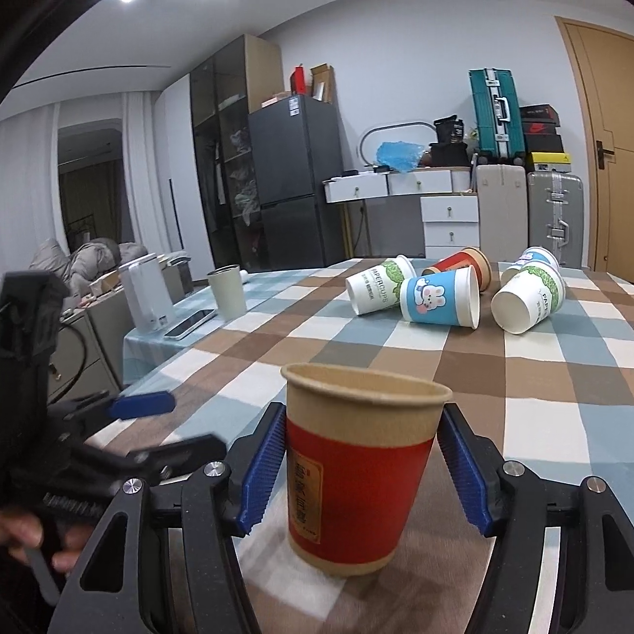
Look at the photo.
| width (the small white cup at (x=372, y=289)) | 57mm |
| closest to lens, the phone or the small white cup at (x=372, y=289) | The small white cup |
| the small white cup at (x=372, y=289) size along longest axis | 92mm |
